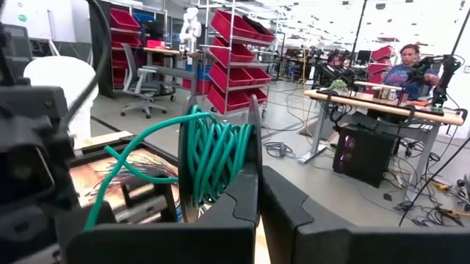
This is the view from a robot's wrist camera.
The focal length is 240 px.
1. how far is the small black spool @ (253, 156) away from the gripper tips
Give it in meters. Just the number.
0.008
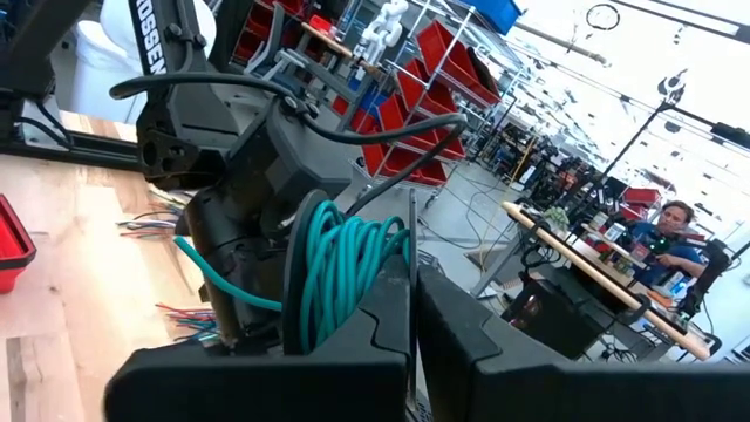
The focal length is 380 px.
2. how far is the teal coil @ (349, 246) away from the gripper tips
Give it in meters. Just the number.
0.021
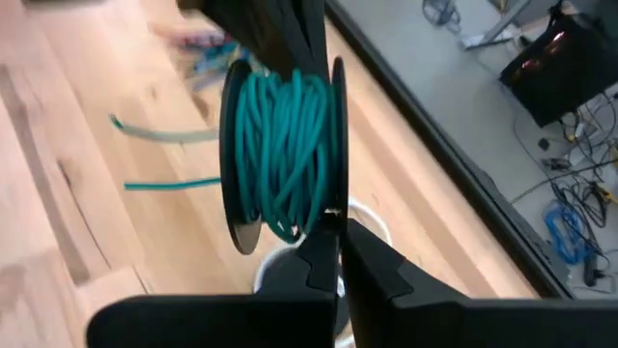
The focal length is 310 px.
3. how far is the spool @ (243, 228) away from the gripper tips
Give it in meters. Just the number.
0.033
